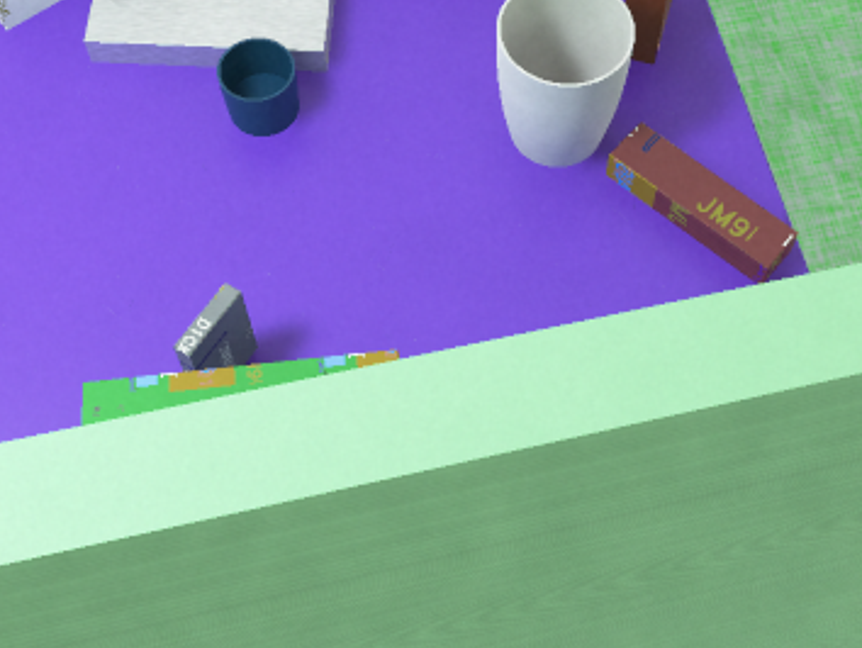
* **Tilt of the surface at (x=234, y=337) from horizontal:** 90 deg
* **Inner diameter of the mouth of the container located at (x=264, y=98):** 4.5 cm
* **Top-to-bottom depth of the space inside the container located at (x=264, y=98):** 3.5 cm
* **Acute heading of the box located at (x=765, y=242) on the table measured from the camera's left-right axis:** 41 deg
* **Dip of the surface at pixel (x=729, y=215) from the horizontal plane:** 0 deg
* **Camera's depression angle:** 65 deg
